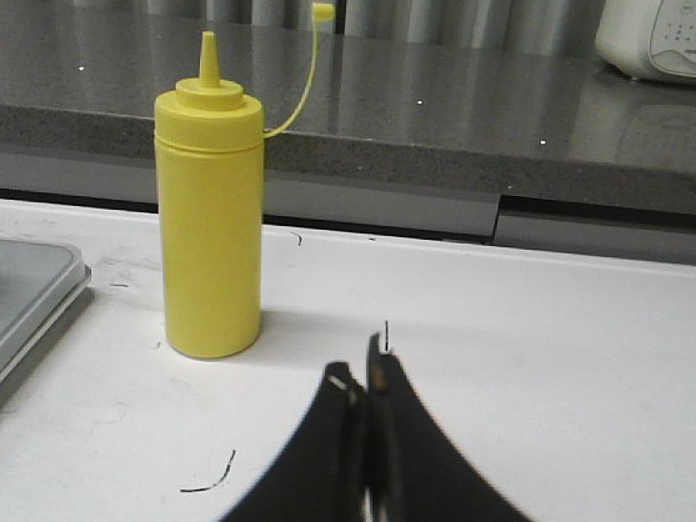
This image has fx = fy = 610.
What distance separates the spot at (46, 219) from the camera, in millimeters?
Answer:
567mm
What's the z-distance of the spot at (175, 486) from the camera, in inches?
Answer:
12.6in
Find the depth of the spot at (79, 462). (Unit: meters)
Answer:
0.327m
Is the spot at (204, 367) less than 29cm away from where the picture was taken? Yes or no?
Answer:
no
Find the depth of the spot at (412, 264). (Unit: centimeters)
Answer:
55.2cm
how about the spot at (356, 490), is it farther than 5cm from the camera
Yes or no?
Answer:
yes
